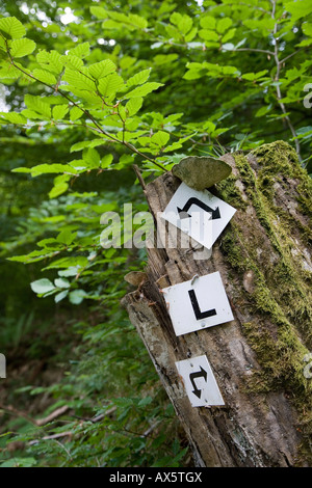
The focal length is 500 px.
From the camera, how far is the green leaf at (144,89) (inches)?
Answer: around 31.1 inches
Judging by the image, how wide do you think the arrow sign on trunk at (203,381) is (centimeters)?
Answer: around 4.9 centimeters
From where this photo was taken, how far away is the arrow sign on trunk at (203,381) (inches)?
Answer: around 30.1 inches
